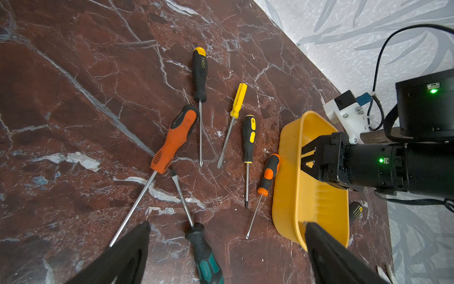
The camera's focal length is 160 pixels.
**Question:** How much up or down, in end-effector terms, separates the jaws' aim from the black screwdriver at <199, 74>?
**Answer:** I'd say 62 mm up.

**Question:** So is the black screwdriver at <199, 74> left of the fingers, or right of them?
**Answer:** That's left.

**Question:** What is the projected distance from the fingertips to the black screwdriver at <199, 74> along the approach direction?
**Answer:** Approx. 214 mm.

